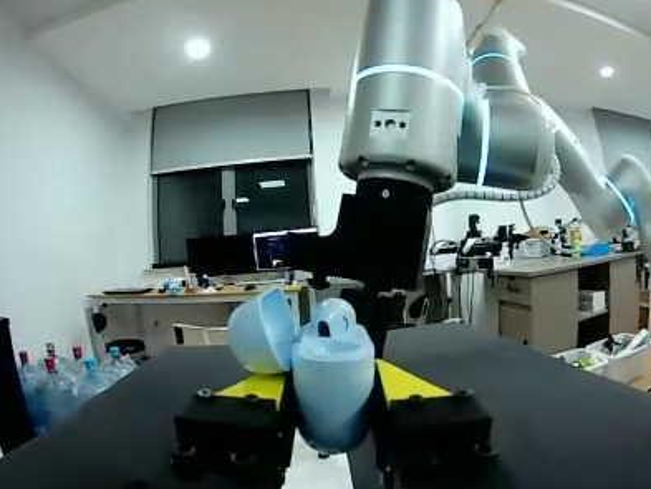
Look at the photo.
Prompt: Which is closer to the camera if you compare the case near <332, 387> and the surface at <141, 312>?
Response: The case near <332, 387>

Prompt: camera to the surface at <105, 181> distance pls
Use centimeters. Round it.
Response: 262 centimeters

Prompt: camera to the surface at <365, 350> distance pls
Use centimeters. Round it.
Response: 11 centimeters

Prompt: distance camera the surface at <118, 277>
Use centimeters. Round it.
Response: 277 centimeters

Prompt: Which is at a greater distance from the camera, the surface at <489, 247> or the surface at <108, 178>?
Response: The surface at <108, 178>

